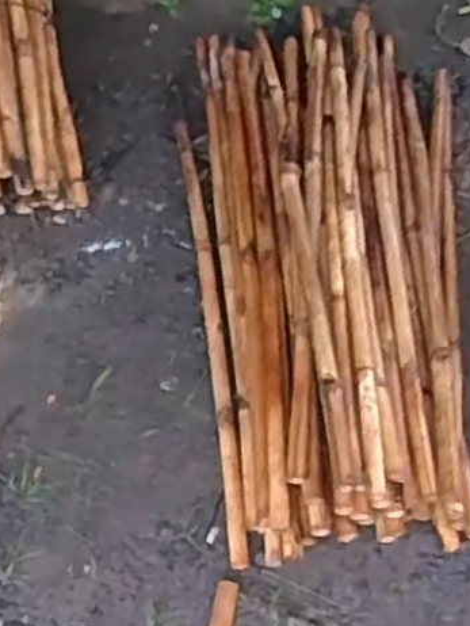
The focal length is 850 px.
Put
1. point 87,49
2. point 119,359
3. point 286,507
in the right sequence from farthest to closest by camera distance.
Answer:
point 87,49 > point 119,359 > point 286,507

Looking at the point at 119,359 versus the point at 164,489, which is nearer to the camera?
the point at 164,489

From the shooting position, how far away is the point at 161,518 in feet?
4.78

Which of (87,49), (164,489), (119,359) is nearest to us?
(164,489)

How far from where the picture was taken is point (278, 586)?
1391mm

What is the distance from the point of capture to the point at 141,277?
1775mm

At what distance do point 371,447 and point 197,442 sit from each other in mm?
346

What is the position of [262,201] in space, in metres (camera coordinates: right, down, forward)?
(0.056, -0.221, 1.708)

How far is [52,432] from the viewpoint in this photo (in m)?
1.59

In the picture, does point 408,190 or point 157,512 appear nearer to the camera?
point 157,512

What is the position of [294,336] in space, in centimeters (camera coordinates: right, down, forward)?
(10.5, 4.2, 148.2)

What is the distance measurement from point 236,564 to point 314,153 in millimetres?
803

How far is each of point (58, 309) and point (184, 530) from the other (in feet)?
1.80

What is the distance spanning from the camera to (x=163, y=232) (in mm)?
1834

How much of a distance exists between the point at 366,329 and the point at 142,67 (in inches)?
38.93

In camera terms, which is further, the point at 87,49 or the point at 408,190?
the point at 87,49

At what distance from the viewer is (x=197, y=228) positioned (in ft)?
5.86

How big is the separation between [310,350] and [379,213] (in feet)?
1.26

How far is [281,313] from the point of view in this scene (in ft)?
5.04

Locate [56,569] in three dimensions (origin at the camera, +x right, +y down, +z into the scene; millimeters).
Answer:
(-301, 437, 1455)

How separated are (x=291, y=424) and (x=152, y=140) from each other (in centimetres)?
85.8

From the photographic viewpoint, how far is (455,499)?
132.1cm

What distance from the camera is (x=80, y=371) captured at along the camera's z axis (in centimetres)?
164.4
